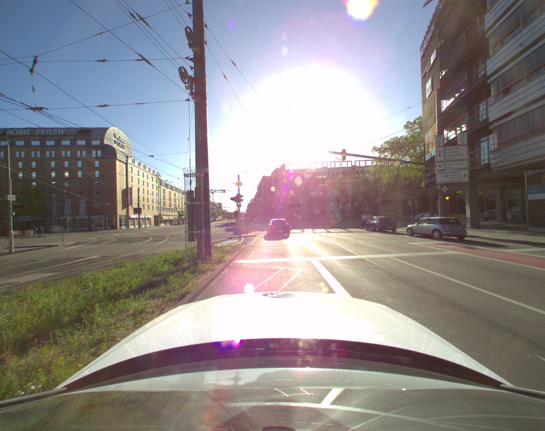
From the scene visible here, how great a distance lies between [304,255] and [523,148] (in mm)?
15619

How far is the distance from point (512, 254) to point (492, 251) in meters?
0.67

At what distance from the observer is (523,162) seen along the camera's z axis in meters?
12.5

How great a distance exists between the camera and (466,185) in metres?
19.0

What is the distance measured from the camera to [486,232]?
14684mm

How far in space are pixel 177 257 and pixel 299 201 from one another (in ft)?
211

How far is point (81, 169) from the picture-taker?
55325mm

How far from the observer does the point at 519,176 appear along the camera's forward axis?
1804 centimetres

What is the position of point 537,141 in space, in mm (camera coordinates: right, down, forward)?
(14928, -4119, 11665)

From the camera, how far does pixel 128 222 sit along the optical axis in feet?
201

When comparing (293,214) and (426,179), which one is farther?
(293,214)

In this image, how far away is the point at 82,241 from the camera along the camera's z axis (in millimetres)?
19779

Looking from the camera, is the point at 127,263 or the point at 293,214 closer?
the point at 127,263

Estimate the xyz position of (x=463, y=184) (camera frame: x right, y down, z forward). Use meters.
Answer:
(17.72, -2.76, 19.28)

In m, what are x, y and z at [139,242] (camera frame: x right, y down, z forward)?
(-11.14, 2.28, 16.67)

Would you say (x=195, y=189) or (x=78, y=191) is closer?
(x=195, y=189)

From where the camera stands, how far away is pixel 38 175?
54715mm

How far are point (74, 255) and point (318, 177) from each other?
6606 centimetres

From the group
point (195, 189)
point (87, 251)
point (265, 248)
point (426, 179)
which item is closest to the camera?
point (195, 189)

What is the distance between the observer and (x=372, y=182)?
4890 cm

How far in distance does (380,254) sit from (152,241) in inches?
666

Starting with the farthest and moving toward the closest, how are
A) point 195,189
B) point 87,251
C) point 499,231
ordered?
point 499,231, point 87,251, point 195,189

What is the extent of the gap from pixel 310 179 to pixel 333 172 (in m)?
10.4
